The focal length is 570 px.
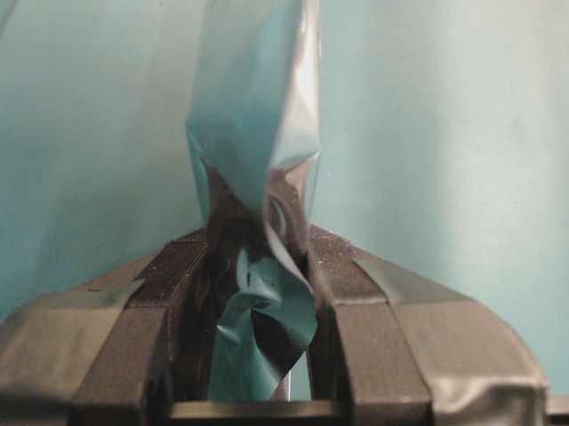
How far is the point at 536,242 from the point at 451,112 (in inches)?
2.15

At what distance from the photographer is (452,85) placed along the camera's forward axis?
0.209 meters

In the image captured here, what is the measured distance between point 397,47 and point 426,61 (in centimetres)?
1.2

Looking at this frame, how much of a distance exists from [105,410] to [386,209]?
0.140 metres

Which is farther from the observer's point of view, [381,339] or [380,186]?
[380,186]

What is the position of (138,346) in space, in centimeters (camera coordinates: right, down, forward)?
(-1.8, 1.8, 7.3)

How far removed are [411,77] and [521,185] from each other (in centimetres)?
5.5

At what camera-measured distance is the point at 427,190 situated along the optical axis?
0.193 metres

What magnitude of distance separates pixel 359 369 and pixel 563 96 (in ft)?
0.590

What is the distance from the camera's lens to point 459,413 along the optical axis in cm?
6.2

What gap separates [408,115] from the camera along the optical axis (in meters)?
0.201

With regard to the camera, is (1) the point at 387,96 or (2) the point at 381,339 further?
(1) the point at 387,96

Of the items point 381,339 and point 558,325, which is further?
point 558,325

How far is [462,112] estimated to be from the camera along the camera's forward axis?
0.675ft

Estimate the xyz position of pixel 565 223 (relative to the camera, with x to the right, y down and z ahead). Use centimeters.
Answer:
(9.9, 0.5, 19.1)

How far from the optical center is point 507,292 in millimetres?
182

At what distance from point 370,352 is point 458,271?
0.122 meters

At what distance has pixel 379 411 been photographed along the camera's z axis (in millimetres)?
63

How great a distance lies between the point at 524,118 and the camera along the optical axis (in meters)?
0.203

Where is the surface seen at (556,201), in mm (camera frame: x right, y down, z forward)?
(97, -3, 193)

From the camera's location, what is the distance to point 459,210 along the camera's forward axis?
19.2cm
